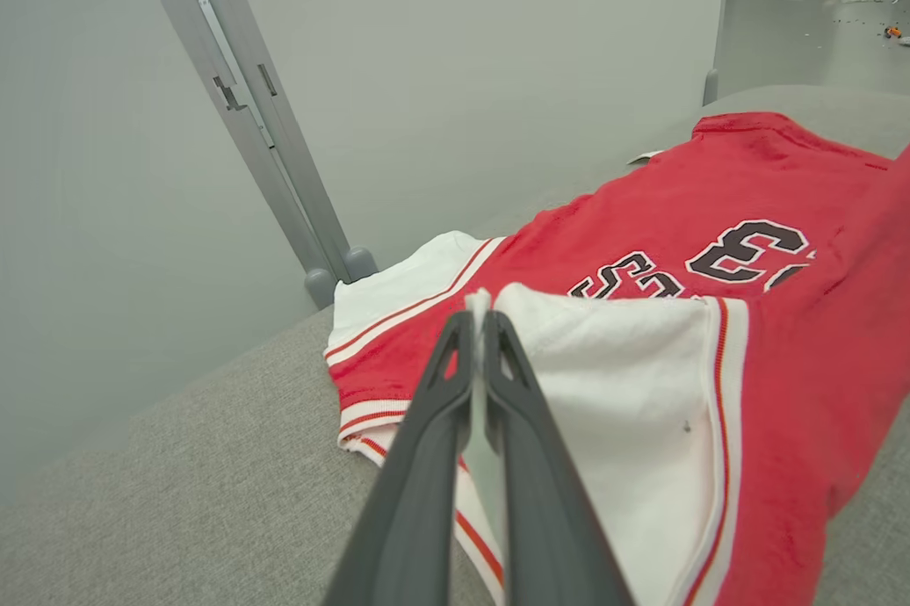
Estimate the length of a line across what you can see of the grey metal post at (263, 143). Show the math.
Physical span ≈ 7.8 cm
Opposite edges: (240, 155), (298, 126)
Span in pixels = √((298 - 240)² + (155 - 126)²) = 65 px
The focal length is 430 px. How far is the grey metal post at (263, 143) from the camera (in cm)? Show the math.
Depth = focal length × physical span / span in pixels = 430 × 7.8 / 65 = 51.6 cm
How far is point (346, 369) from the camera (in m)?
0.257
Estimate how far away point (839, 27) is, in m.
1.925
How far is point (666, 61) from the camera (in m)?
0.882
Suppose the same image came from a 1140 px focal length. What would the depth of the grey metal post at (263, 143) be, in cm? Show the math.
Depth = focal length × physical span / span in pixels = 1140 × 7.8 / 65 = 136.8 cm
